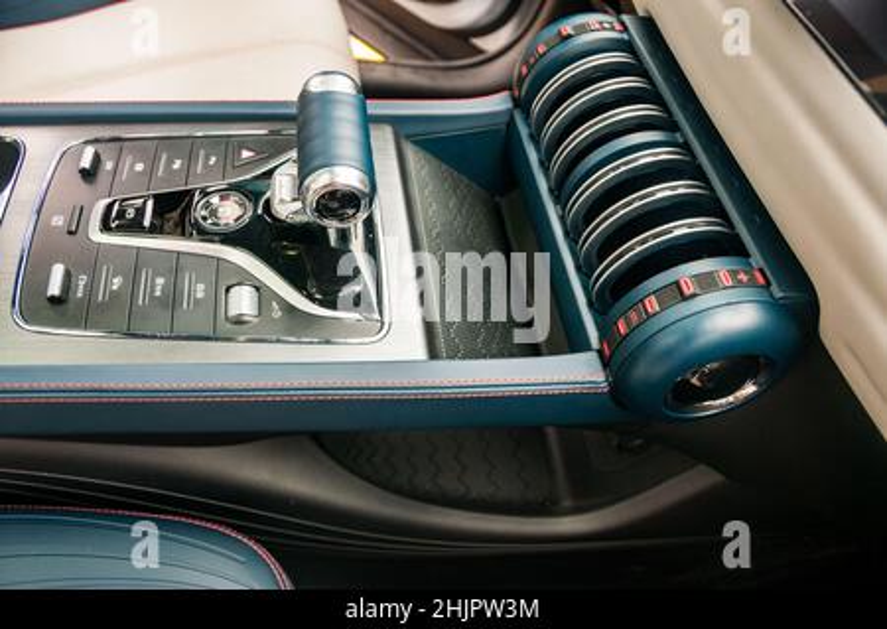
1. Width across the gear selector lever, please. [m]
about 0.049m
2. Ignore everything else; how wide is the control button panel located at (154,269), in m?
about 0.140m
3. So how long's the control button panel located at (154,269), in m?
about 0.251m
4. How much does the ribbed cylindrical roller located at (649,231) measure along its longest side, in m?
about 0.286m
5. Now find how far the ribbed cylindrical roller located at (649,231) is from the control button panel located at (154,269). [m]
about 0.345m
